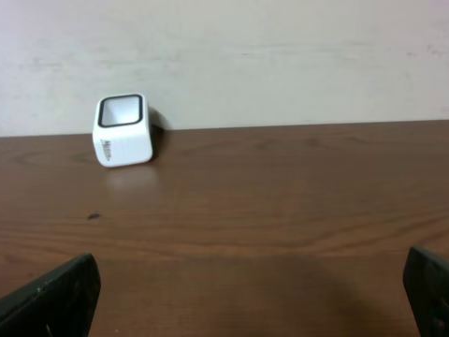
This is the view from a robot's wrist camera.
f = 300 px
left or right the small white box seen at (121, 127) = left
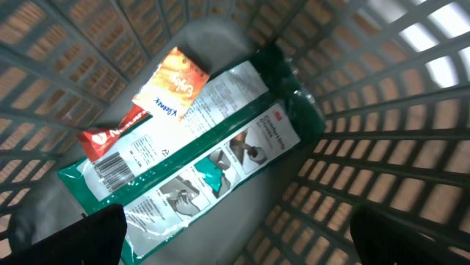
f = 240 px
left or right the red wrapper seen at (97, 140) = left
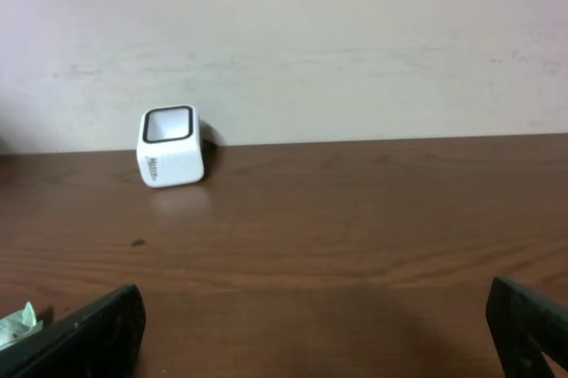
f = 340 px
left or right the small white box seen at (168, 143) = left
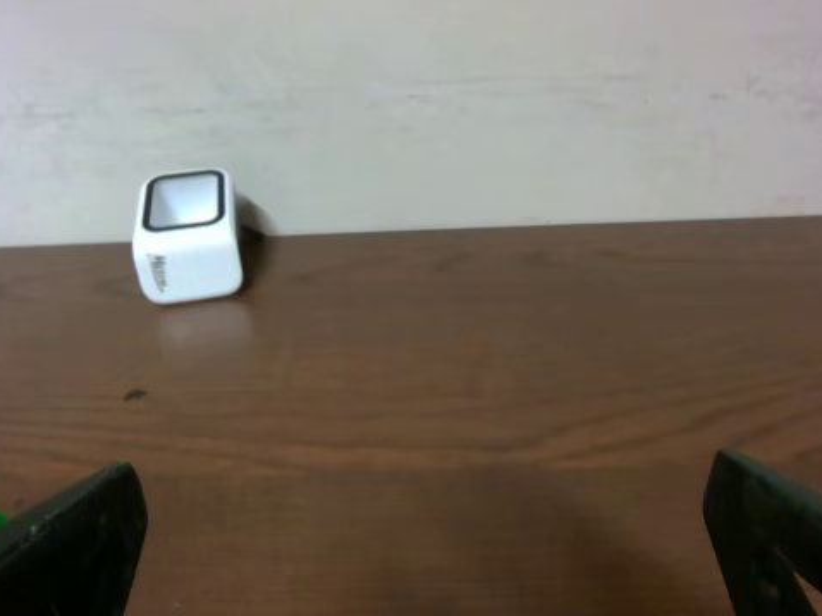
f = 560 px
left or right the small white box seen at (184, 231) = left
